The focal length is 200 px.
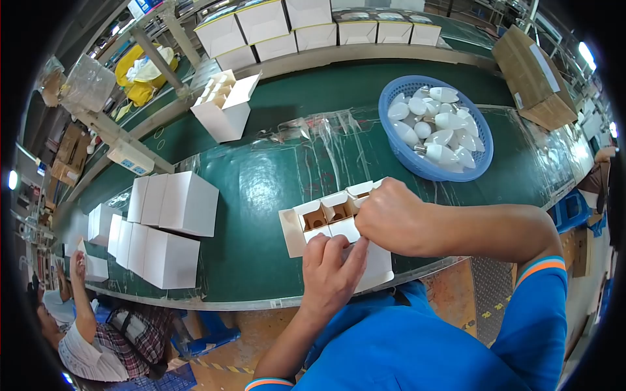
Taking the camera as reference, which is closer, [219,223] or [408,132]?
[408,132]

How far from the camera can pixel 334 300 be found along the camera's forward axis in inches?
9.36

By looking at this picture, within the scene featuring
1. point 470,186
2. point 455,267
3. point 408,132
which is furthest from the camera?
point 455,267

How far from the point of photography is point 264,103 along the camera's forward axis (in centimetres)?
59.5

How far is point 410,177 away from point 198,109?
512 mm

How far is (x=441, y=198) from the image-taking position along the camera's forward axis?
0.393m

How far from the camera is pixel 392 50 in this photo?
525mm

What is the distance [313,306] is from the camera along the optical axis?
0.252 m

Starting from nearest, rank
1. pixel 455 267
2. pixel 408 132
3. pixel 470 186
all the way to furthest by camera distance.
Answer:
1. pixel 408 132
2. pixel 470 186
3. pixel 455 267

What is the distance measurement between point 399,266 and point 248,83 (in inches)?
20.09

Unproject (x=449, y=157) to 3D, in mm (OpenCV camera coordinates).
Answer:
(268, -87, 338)

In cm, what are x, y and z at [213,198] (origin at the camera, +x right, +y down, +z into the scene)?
(-24.2, -0.4, 41.7)

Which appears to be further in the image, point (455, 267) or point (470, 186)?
point (455, 267)

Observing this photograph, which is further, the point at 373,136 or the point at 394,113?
the point at 373,136

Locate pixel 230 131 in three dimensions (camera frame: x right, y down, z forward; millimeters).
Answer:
(-221, -171, 449)

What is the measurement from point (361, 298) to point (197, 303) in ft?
1.250

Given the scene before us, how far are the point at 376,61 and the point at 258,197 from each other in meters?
0.624

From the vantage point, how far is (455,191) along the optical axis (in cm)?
39.3

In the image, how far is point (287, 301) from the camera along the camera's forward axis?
1.191ft

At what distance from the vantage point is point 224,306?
363 millimetres

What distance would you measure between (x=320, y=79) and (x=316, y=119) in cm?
25.9

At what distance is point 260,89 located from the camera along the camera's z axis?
1.886ft

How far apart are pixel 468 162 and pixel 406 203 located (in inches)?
10.76
